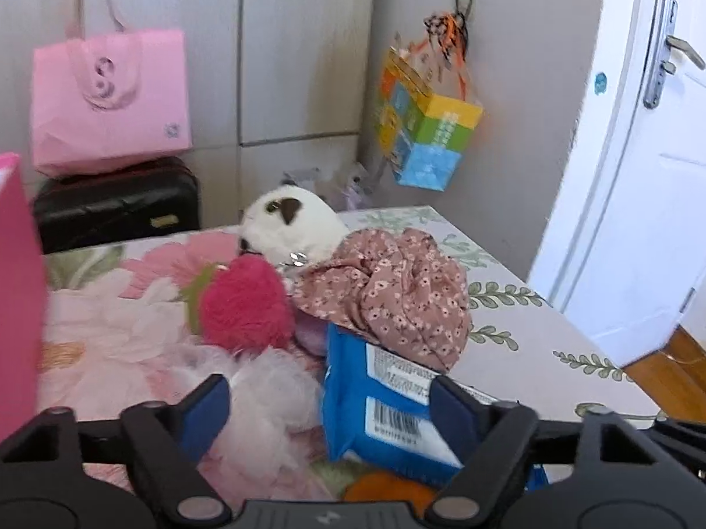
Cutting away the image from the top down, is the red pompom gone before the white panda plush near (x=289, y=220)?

no

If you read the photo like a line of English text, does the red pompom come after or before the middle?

before

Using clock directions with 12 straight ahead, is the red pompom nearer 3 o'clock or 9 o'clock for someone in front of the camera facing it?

3 o'clock

